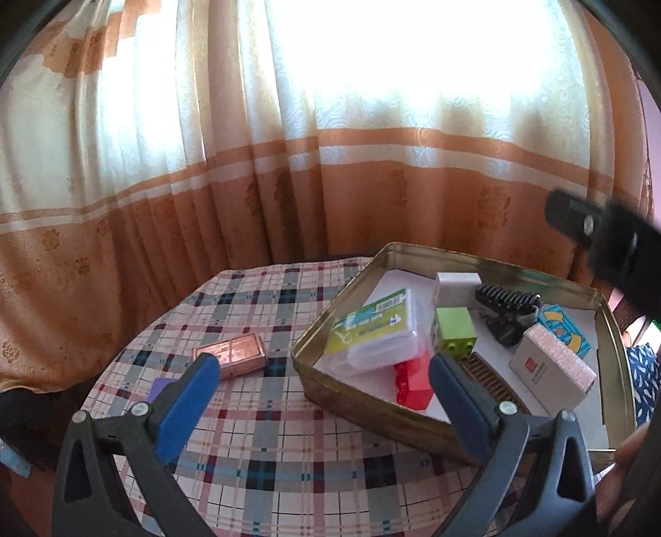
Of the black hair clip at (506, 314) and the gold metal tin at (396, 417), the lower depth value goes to the gold metal tin.
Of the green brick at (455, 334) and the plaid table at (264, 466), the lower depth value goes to the plaid table.
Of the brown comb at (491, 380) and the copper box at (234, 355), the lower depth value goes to the brown comb.
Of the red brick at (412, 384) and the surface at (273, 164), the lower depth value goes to the red brick at (412, 384).
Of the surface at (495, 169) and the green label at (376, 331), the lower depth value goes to the green label at (376, 331).
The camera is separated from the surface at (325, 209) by 46.5 centimeters.
